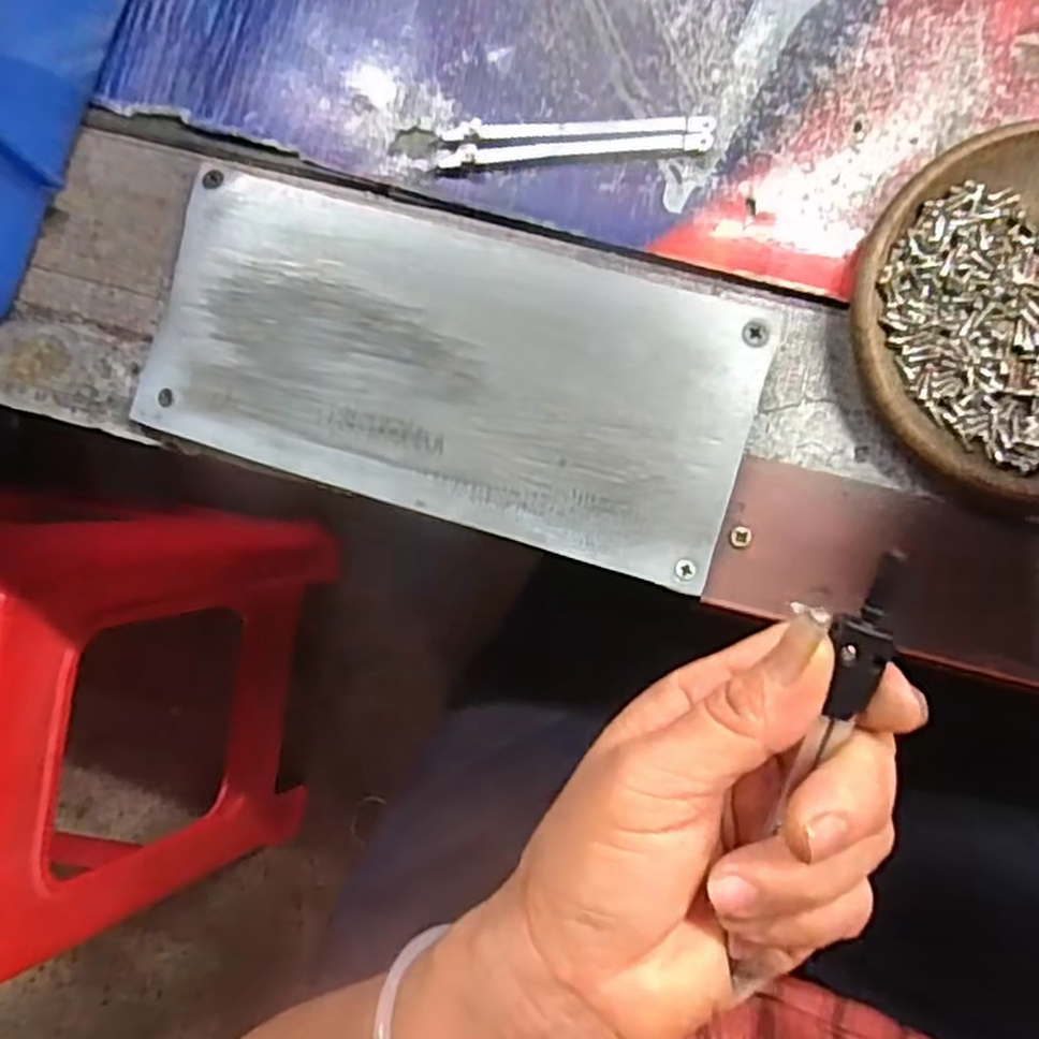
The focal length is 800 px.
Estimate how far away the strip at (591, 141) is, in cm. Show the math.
Endpoints: (436, 148), (714, 129)
True size ≈ 9.5 cm
Apparent size = √((714 - 436)² + (148 - 129)²) = 279 px
Depth = focal length × true size / apparent size = 800 × 9.5 / 279 = 27.2 cm
